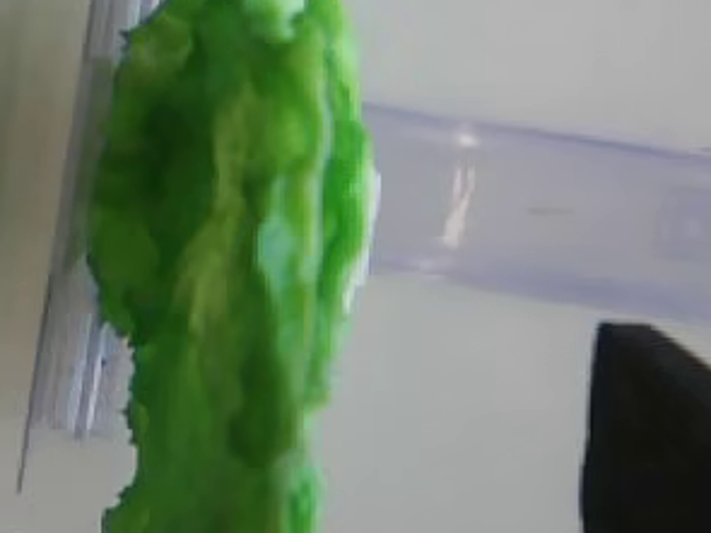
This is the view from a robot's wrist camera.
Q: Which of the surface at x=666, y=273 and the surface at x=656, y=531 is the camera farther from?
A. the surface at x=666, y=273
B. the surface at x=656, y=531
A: A. the surface at x=666, y=273
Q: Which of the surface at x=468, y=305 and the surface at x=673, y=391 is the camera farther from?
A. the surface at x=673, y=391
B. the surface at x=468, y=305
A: B. the surface at x=468, y=305
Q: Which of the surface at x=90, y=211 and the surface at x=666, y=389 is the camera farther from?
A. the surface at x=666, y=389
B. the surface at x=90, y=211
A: B. the surface at x=90, y=211
